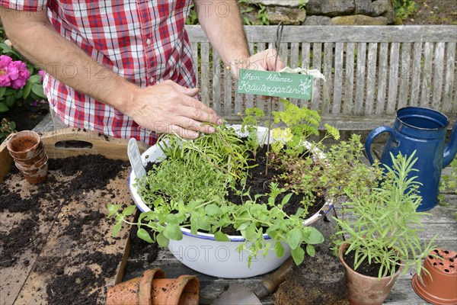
Operator: Estimate the distance between the camera and the metal garden tool handle at (274, 280).
Robot: Somewhere near 4.0 feet.
